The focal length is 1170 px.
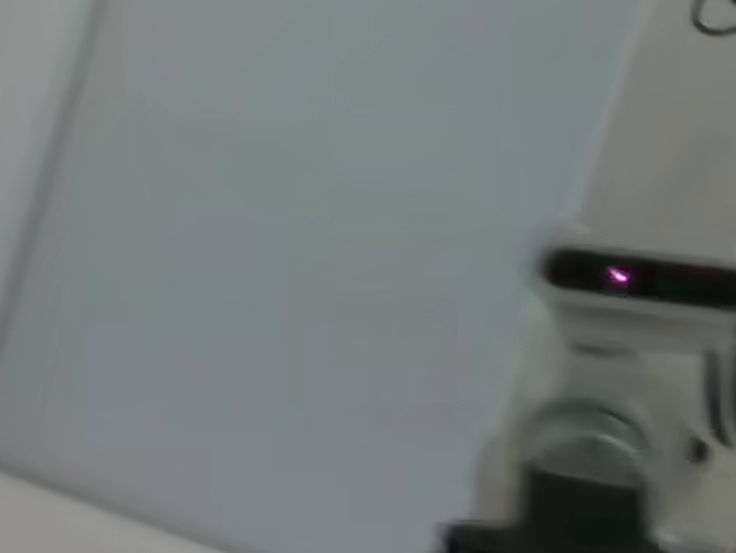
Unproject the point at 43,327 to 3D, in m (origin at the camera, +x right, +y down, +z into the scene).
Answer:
(-0.248, 0.039, 0.893)

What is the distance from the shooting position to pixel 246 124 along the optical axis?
865 millimetres

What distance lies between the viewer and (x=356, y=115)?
0.851 meters

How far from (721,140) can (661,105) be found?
88 mm

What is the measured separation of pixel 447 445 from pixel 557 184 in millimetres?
202

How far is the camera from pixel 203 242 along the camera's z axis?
0.871m

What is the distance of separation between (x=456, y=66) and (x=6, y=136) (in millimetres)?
319

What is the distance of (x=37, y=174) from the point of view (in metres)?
0.884

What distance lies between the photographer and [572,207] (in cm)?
82.9

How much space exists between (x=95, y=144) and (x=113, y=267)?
9.4 centimetres

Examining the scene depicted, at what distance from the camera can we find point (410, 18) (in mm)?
845

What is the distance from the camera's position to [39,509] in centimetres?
85.5

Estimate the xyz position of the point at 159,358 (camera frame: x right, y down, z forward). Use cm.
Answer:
(-15.7, 6.2, 87.9)

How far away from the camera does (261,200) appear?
2.833 feet

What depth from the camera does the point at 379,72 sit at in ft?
2.782

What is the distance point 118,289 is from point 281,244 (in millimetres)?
130

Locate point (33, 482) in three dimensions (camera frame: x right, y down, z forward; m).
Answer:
(-0.257, 0.159, 0.900)

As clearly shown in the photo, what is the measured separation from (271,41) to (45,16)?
0.159m
